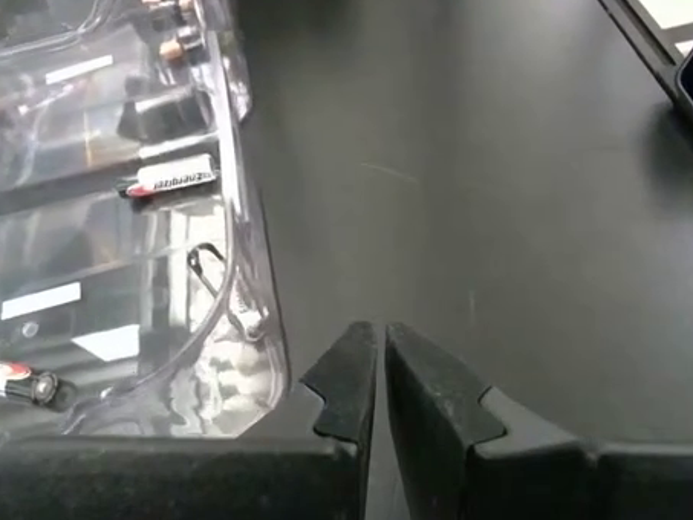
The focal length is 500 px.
Depth estimate for the surface at 514,136, please.
Answer: 25.2 centimetres or so.
Depth estimate for the surface at 297,138, please.
Answer: 26.7 centimetres or so.
Depth estimate for the surface at 386,438, please.
Answer: 18.5 centimetres or so.
Depth estimate for the surface at 51,276, please.
Answer: 23.8 centimetres or so.
Depth estimate for the surface at 300,343, please.
Answer: 20.9 centimetres or so.
Depth estimate for the surface at 28,413, please.
Answer: 20.4 centimetres or so.
